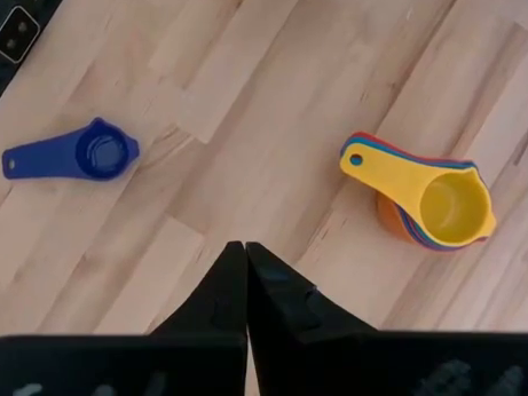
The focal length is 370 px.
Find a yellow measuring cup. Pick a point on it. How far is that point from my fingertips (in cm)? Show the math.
Where the fingertips would meet: at (247, 255), depth ≈ 10.9 cm
Yellow measuring cup: at (436, 190), depth ≈ 33.4 cm
Ahead = object depth - fingertip depth = 33.4 - 10.9 = 22.5 cm
Right of the fingertips ≈ 19.3 cm
Down from the fingertips ≈ -2.0 cm
Total distance = √(ahead² + right² + down²) = √(22.5² + 19.3² + (-2.0)²) = 29.7 cm
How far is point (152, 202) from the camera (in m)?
0.37
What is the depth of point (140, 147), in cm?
36.5
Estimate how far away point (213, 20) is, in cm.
36.7
